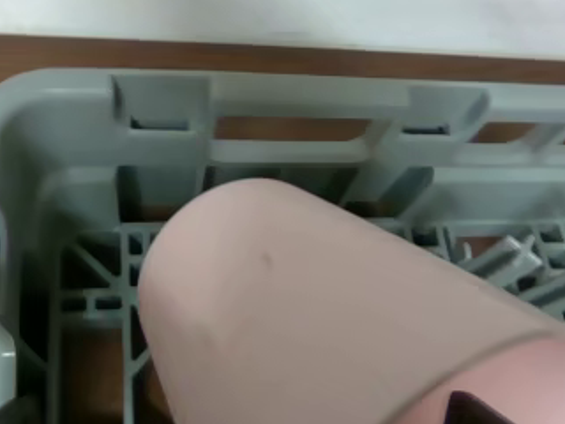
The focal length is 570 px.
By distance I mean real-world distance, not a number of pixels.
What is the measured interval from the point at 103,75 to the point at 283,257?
9.3 centimetres

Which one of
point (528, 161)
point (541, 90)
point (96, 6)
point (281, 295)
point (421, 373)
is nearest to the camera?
point (421, 373)

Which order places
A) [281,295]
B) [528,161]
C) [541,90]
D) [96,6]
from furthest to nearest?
1. [96,6]
2. [528,161]
3. [541,90]
4. [281,295]

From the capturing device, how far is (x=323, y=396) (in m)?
0.08

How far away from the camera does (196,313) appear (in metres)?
0.11

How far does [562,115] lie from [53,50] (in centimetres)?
22.9

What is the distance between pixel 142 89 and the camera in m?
0.17

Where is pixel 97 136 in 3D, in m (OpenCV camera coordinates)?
(-0.059, -0.024, 0.182)

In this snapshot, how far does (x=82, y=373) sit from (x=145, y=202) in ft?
0.23

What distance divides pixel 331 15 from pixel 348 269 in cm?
22.7

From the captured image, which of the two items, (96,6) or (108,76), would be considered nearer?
(108,76)

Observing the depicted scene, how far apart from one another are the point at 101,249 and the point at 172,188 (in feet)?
0.14

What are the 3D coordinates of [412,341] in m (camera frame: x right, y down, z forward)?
(0.019, 0.019, 0.084)

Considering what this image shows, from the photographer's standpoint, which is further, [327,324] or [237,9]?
[237,9]

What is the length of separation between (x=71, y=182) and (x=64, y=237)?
0.102ft

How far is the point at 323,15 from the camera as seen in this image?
0.30 metres

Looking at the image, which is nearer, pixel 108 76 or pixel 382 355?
pixel 382 355

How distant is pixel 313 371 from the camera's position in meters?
0.09

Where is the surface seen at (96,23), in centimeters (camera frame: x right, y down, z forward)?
(-9.3, -9.3, 28.2)

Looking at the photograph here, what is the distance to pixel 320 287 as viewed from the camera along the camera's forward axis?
0.10 m

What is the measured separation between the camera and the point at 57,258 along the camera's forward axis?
0.717ft

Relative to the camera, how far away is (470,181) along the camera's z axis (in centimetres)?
24.0

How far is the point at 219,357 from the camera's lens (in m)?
0.10
